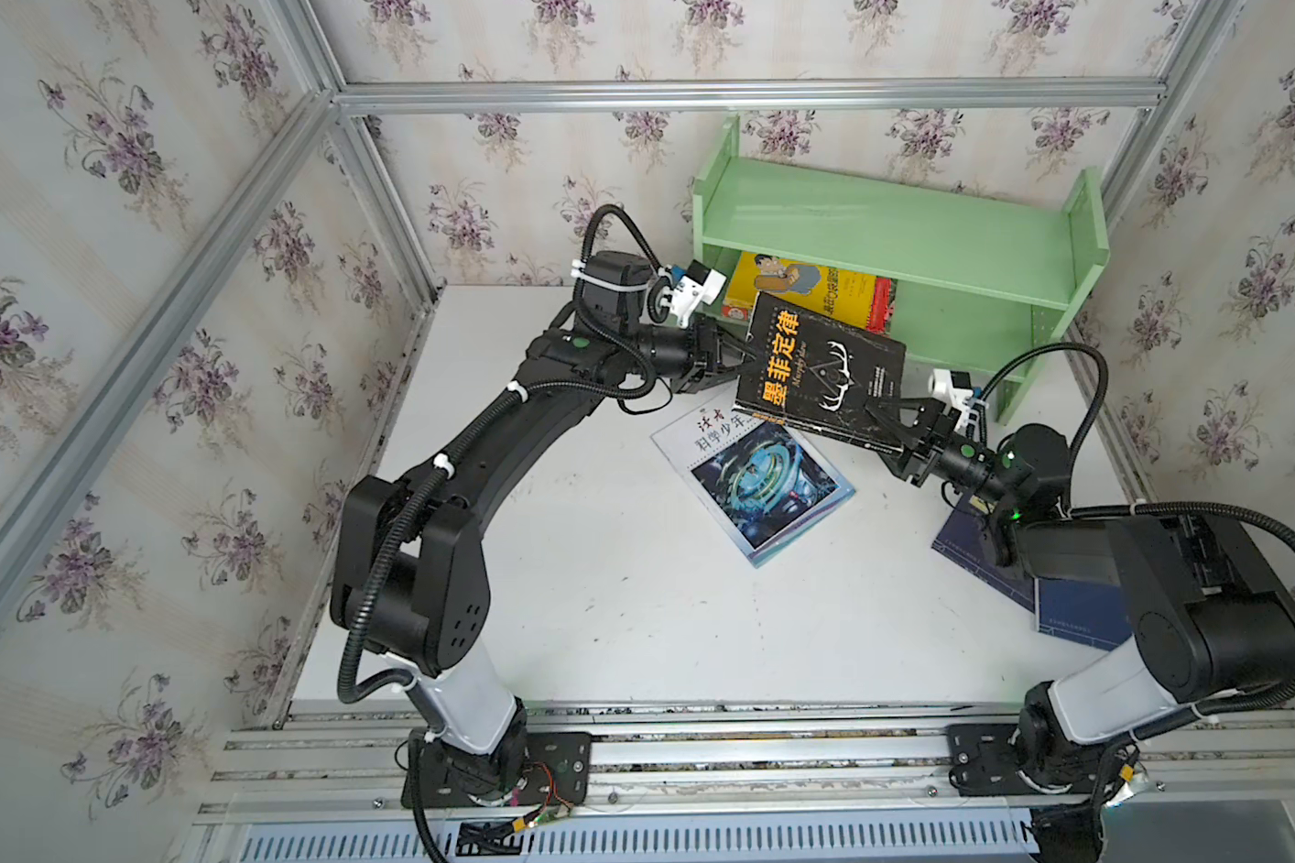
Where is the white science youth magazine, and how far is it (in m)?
(769, 487), 0.969 m
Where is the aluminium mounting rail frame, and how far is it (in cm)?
(1262, 765), 75.5 cm
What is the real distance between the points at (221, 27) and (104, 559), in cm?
58.7
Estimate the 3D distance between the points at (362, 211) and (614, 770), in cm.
89.4
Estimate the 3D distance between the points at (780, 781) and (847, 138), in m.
0.906
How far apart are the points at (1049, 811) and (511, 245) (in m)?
1.113
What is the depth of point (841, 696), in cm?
79.7
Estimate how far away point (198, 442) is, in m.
0.739
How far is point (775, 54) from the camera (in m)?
0.989
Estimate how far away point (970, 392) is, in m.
0.830
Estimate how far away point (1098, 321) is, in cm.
120.5
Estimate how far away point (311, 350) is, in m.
0.941
